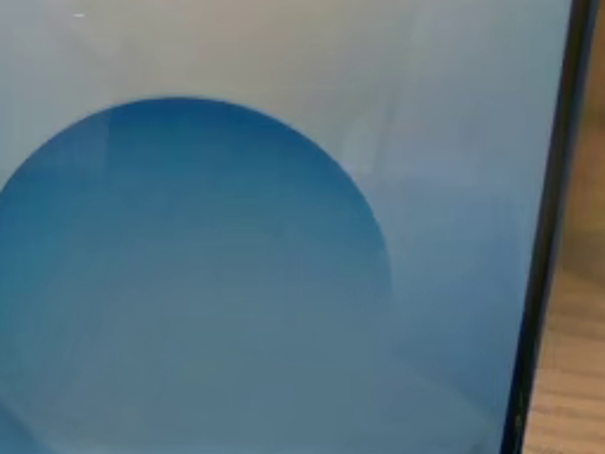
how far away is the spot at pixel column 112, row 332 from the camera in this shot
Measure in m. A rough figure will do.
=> 0.08 meters.
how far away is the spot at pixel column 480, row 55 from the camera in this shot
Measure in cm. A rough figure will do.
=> 8 centimeters.
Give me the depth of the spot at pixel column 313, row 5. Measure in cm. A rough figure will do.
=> 7 centimeters.
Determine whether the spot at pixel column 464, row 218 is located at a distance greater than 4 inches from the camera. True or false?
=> False.
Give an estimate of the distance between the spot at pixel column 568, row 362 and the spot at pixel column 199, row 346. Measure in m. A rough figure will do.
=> 0.06 meters.
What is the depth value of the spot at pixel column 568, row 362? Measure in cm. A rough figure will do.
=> 12 centimeters.
